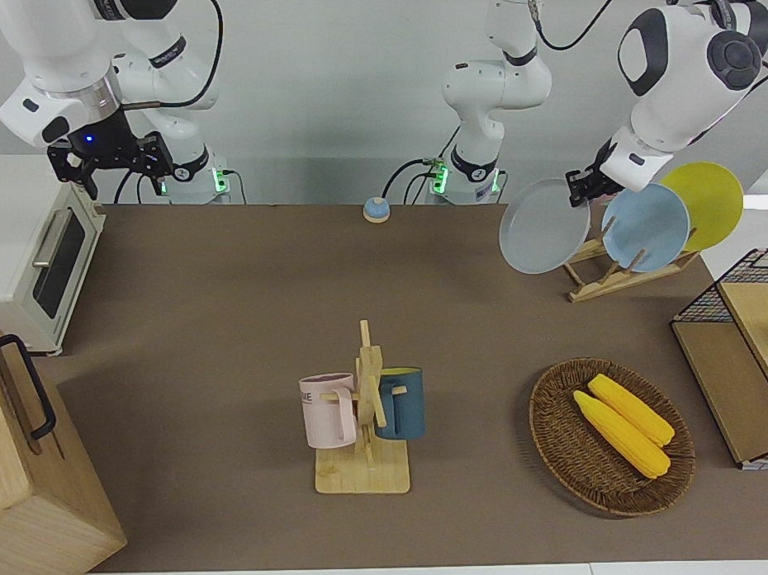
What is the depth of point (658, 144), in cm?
68.8
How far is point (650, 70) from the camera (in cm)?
64.8
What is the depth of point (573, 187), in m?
0.830
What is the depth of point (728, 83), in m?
0.585
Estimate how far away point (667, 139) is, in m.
0.676
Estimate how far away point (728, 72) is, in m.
0.582
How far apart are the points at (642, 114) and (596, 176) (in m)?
0.137
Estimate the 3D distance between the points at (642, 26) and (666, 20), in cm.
2.7
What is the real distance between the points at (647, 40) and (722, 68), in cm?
10.3
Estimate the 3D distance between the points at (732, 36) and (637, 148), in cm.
15.8
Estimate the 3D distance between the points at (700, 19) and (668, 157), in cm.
16.9
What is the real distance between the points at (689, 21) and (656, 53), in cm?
4.8
